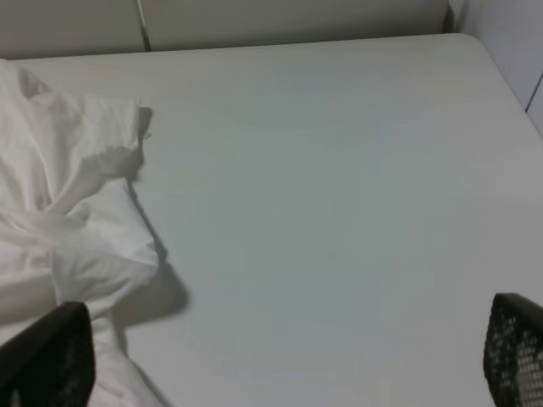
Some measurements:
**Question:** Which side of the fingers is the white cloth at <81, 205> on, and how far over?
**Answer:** 6.8 inches left

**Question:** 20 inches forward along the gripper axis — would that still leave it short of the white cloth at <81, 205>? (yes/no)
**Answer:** No

